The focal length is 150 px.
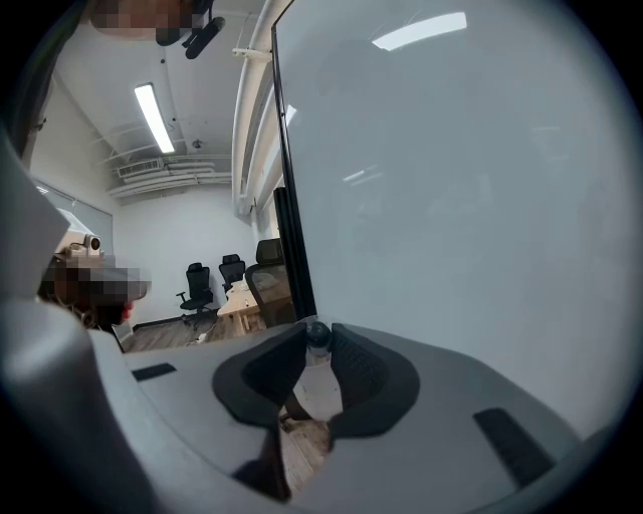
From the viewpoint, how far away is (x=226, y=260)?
102.87 inches

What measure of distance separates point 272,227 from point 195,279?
5.832ft

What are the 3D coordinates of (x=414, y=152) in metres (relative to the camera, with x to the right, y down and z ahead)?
(0.058, -0.063, 0.077)

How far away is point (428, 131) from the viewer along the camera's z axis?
6.6 centimetres

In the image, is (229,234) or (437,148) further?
(229,234)

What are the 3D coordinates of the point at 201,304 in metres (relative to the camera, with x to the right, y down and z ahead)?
(-2.202, 0.962, 2.264)

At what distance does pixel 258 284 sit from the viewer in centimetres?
89.3

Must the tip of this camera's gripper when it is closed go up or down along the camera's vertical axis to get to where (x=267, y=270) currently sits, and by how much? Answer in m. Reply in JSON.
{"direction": "down", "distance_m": 0.065}

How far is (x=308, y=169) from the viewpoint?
15.6cm

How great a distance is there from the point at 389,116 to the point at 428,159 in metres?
0.044

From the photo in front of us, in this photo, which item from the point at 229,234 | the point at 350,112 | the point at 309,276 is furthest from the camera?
the point at 229,234

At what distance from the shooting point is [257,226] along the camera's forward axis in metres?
2.902

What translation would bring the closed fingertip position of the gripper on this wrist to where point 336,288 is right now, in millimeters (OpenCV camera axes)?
(22, -15, 49)

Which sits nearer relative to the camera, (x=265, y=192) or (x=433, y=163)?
(x=433, y=163)

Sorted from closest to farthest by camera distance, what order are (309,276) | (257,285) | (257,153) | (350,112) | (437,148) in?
1. (437,148)
2. (350,112)
3. (309,276)
4. (257,285)
5. (257,153)

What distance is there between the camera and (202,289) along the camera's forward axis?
2360 millimetres

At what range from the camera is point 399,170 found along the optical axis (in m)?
0.087

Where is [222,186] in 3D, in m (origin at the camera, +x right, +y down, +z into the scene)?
(-2.092, -1.390, 2.714)

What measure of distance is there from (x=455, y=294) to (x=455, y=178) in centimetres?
6.8

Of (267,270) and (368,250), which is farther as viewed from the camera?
(267,270)

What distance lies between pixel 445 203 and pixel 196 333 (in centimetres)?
311.1

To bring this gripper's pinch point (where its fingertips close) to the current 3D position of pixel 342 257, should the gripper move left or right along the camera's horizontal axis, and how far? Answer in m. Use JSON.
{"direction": "right", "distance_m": 0.026}

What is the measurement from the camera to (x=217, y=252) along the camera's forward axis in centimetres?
264.7

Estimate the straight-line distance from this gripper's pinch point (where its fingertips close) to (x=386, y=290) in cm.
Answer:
6.2

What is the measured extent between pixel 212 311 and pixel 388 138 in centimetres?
349.9

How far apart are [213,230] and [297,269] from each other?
325.4cm

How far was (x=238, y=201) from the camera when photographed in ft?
7.567
